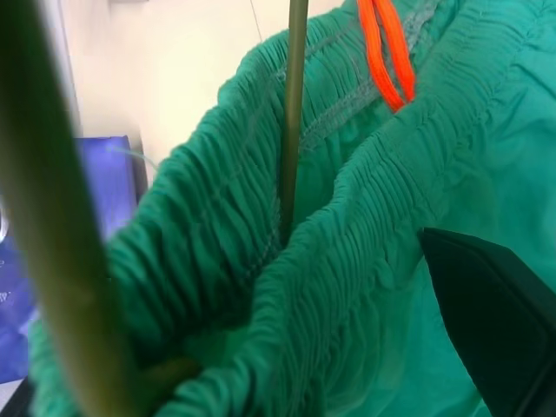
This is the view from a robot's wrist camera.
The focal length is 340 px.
How far back from the lens is the point at (317, 136) (mm)? Format: JSON
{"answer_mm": 102}
From where this photo was taken, how far away is the point at (158, 226) (mm)? Format: JSON
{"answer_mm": 70}
Seen from the camera, which is farther off, the point at (336, 89) or the point at (466, 352)? Format: JSON
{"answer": "point at (336, 89)"}
Say which is nearer to the lens: the point at (9, 284) or the point at (65, 229). Format: JSON
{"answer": "point at (65, 229)"}
